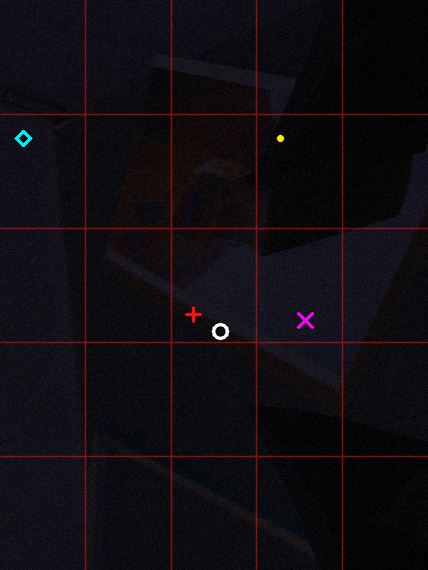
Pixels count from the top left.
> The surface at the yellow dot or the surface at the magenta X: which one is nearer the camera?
the surface at the yellow dot
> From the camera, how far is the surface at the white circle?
50.3 cm
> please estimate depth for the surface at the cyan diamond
64.6 cm
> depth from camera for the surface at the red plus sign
52.4 cm
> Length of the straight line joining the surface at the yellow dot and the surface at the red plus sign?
42.6 cm
